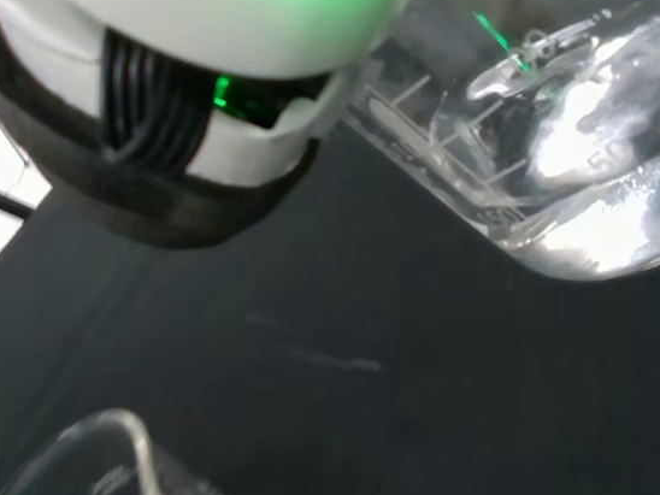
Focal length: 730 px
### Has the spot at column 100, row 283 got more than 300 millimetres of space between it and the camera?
Yes

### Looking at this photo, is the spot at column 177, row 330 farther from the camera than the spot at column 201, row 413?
Yes

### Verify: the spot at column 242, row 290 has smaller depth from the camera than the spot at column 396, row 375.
No

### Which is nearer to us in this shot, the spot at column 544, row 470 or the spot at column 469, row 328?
The spot at column 544, row 470

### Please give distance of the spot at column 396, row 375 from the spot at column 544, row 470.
83 millimetres

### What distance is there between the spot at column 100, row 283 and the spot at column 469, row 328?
323 millimetres

